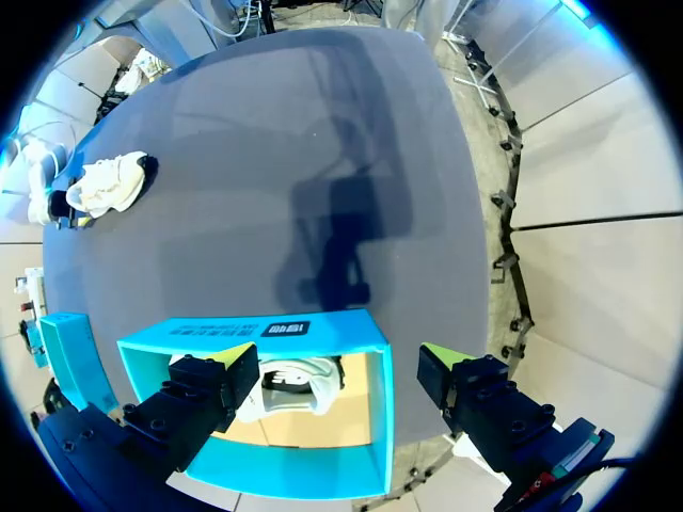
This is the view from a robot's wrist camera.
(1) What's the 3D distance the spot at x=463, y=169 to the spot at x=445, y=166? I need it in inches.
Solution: 1.6 in
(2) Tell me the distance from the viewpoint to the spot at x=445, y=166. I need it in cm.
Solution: 34.0 cm
